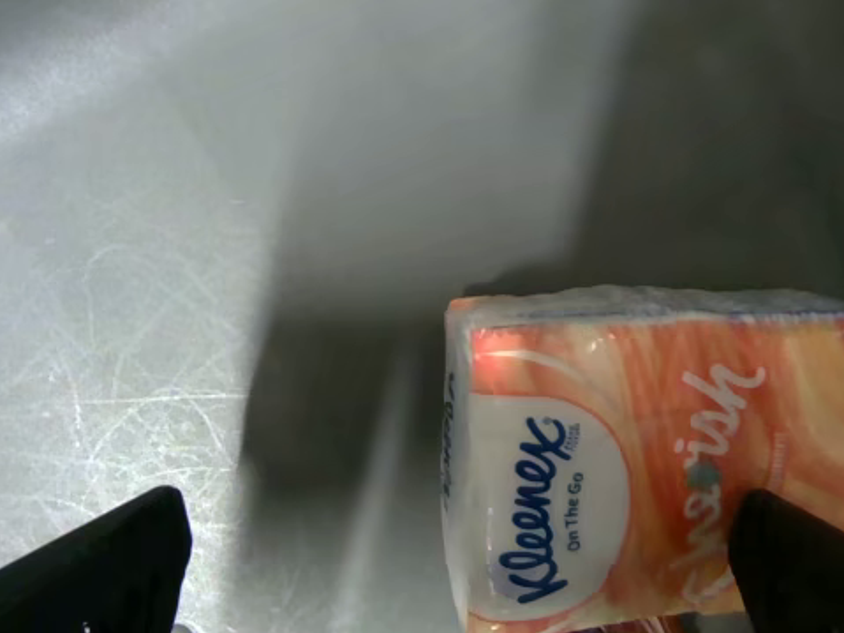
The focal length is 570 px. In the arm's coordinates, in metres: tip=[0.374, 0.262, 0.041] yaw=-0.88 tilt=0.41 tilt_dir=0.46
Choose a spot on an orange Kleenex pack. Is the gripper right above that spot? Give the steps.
Orange Kleenex pack: pixel (645, 402)
Where the gripper would land: (449, 520)
Error right in the image ≈ 0.029 m
Error up in the image ≈ 0.021 m
Image right, in the arm's axes = (cos(yaw), sin(yaw)) = (cos(-0.88), sin(-0.88)) = (0.637, -0.771)
Image up, in the arm's axes = (-sin(yaw), cos(yaw)) = (0.771, 0.637)
Move = error right · image right + error up · image up = 0.029 · (0.637, -0.771) + 0.021 · (0.771, 0.637) = (0.035, -0.009) m
Goal = tip + move = (0.374, 0.262) + (0.035, -0.009) = (0.409, 0.253) m
Distance to move = √(0.035² + (-0.009)²) = 0.036 m
Lined up (within 0.02 m)? 0.036 ≥ 0.02, so no
